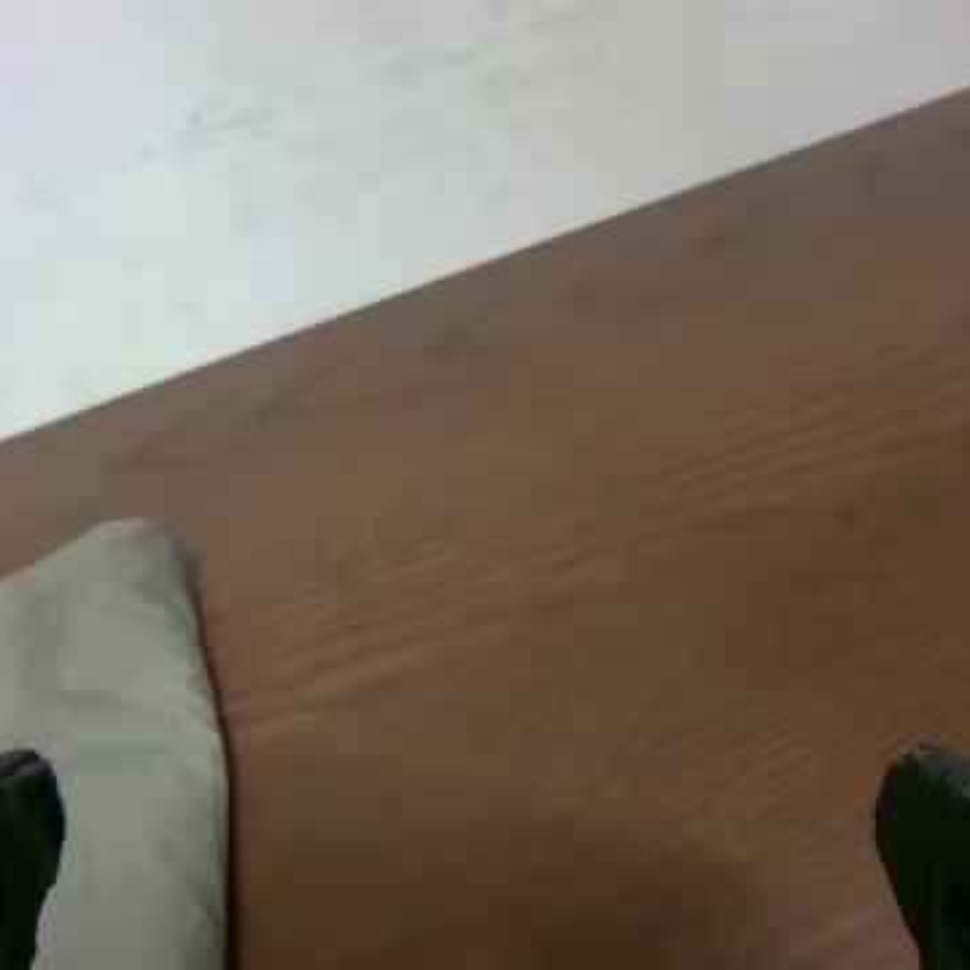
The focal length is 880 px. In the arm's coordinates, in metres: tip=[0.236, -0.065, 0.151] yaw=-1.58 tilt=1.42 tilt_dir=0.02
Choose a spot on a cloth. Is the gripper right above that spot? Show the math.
Cloth: at (55, 669)
Going straight down, the gripper lands: below the picture
Gap right in the picture ~ -0.191 m
Gap up in the picture ~ 0.175 m
Picture right, in the arm's axes = (cos(yaw), sin(yaw)) = (cos(-1.58), sin(-1.58)) = (-0.009, -1.000)
Picture up, in the arm's axes = (-sin(yaw), cos(yaw)) = (1.000, -0.009)
Move = gap right * picture right + gap up * picture up = -0.191 * (-0.009, -1.000) + 0.175 * (1.000, -0.009) = (0.177, 0.189) m
Goal = tip + move = (0.236, -0.065) + (0.177, 0.189) = (0.413, 0.124) m
Length of the move = sqrt(0.177**2 + 0.189**2) = 0.259 m
Lined up (within 0.02 m)? 0.259 >= 0.02, so no
